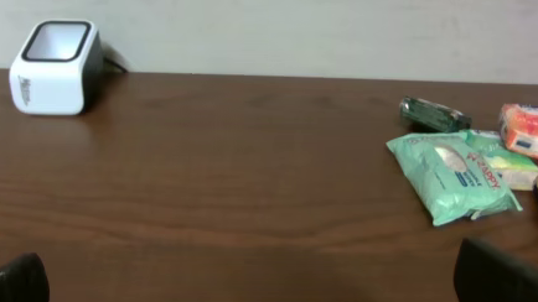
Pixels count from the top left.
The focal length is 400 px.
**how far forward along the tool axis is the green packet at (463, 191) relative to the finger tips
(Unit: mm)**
222 millimetres

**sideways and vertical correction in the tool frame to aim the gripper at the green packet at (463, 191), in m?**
Right 0.189 metres, then down 0.115 metres

